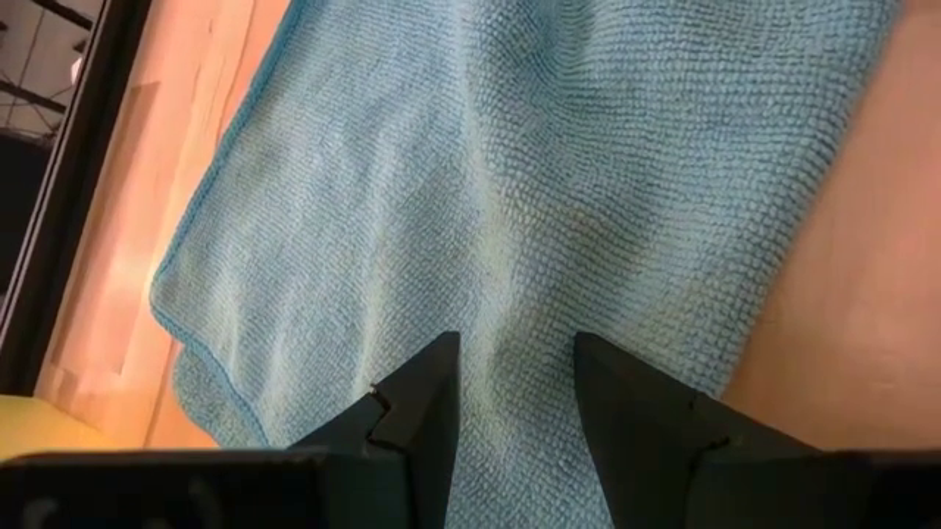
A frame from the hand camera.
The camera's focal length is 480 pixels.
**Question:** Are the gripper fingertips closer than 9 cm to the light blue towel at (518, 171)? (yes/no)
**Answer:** Yes.

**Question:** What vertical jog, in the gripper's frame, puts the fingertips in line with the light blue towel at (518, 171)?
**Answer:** Up by 3.8 cm.

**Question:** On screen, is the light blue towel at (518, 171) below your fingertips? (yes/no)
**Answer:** No.

